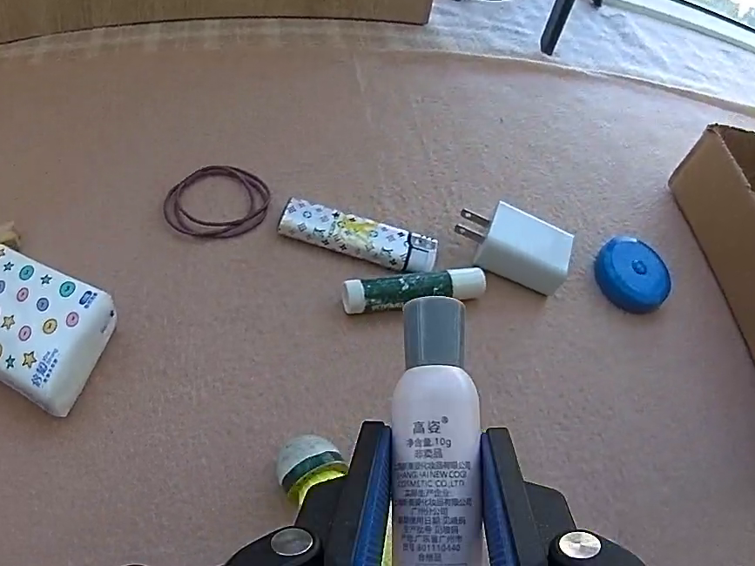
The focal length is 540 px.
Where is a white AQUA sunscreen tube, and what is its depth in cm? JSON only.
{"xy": [439, 548], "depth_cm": 9.9}
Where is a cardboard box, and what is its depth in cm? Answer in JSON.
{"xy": [748, 190], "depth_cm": 29.9}
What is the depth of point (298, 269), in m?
0.258
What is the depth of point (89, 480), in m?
0.178
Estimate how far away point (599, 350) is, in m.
0.280
